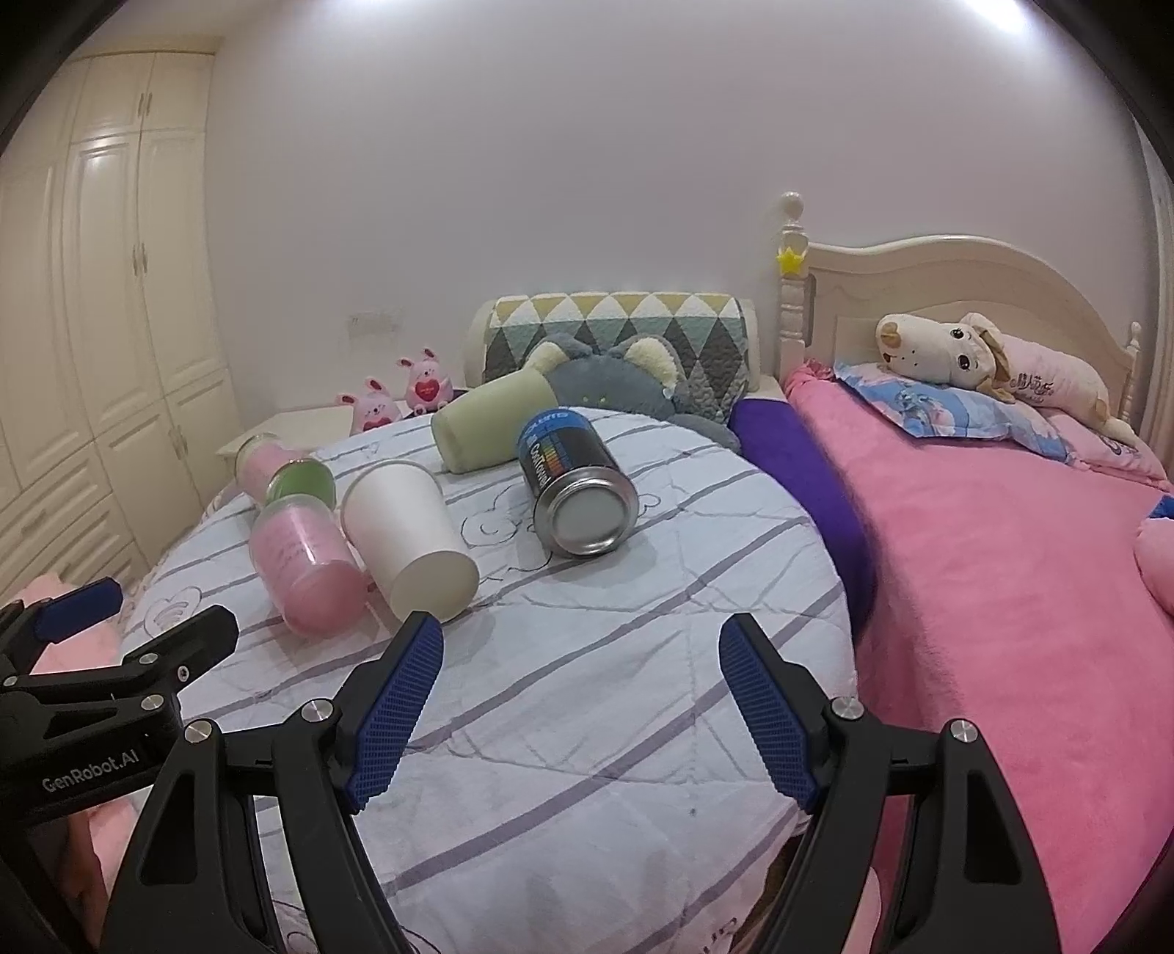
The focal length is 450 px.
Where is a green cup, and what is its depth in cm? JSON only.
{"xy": [491, 425], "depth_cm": 38.4}
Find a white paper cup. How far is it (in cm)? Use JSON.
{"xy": [407, 532], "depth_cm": 22.4}
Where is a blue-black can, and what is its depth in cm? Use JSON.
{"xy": [576, 488], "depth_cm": 26.0}
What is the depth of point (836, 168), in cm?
81.8
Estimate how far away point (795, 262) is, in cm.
93.1
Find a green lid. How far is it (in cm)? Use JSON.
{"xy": [282, 470], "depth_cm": 29.1}
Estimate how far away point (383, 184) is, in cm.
106.7
